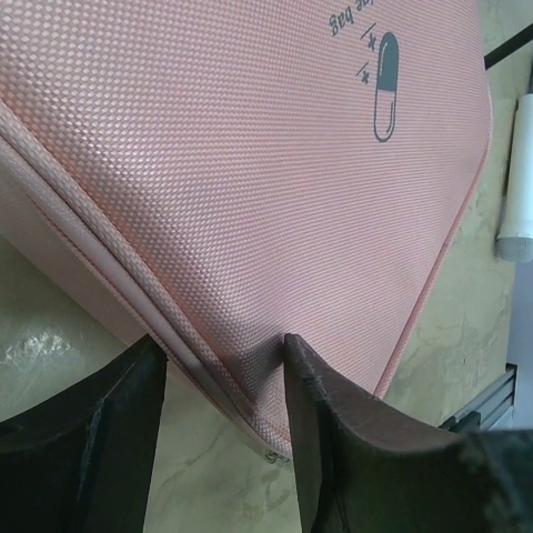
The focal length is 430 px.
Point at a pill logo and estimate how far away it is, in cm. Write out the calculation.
Position in the image: (389, 52)
Edges: (383, 141), (389, 33)
Apparent span = √((389 - 383)² + (141 - 33)²) = 108 px
True span ≈ 4.0 cm
Depth = focal length · true span / apparent span = 430 · 4.0 / 108 = 15.9 cm
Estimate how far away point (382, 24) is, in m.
0.160
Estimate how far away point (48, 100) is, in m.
0.082
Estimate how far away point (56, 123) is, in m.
0.084
